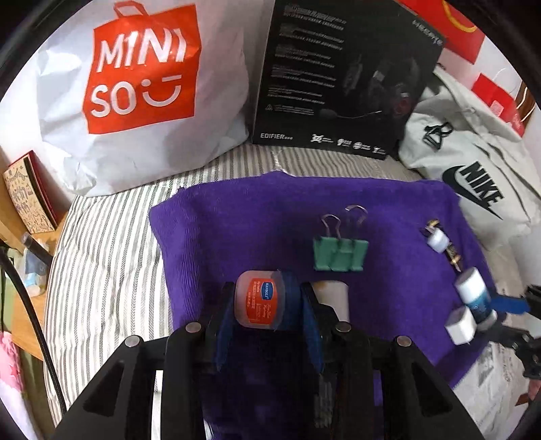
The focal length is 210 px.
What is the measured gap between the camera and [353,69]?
0.155m

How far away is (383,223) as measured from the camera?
195mm

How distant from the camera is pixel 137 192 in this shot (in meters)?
0.182

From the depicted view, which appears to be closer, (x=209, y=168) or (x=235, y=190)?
(x=235, y=190)

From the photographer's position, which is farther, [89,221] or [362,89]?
[362,89]

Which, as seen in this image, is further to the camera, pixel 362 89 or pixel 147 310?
pixel 362 89

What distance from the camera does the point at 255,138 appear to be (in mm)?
233

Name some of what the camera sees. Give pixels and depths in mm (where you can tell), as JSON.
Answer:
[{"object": "orange label", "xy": [259, 303], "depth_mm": 106}, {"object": "black headset box", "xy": [338, 78], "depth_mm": 166}, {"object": "purple towel", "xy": [254, 220], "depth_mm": 160}, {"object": "Miniso bag", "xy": [135, 85], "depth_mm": 83}, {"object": "wooden side table", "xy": [27, 337]}, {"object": "striped bed", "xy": [101, 254], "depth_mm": 143}]

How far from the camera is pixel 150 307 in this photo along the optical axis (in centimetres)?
13.1

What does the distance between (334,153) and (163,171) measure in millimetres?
215

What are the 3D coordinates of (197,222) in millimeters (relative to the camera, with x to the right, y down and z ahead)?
(-47, -8, 135)

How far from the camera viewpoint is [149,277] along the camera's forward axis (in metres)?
0.143

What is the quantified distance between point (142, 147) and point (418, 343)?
29.0 cm

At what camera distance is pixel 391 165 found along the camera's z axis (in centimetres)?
27.8

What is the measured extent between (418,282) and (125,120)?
287mm

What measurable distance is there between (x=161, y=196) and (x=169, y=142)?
0.062m

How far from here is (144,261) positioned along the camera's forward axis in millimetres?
149

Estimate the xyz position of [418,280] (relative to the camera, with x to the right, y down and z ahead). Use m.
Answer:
(0.151, 0.046, 0.165)
